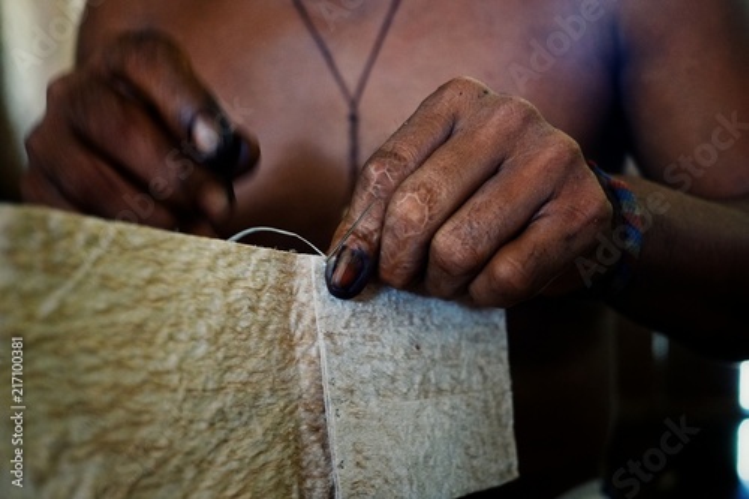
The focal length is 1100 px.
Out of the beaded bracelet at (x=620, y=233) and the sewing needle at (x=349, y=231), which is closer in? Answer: The sewing needle
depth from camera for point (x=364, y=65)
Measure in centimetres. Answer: 64 centimetres
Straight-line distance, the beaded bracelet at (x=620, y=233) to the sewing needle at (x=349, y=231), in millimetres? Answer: 149 millimetres
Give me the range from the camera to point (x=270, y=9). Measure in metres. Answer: 0.67 metres
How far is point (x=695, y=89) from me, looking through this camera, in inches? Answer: 25 inches
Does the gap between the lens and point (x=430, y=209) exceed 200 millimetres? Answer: Yes
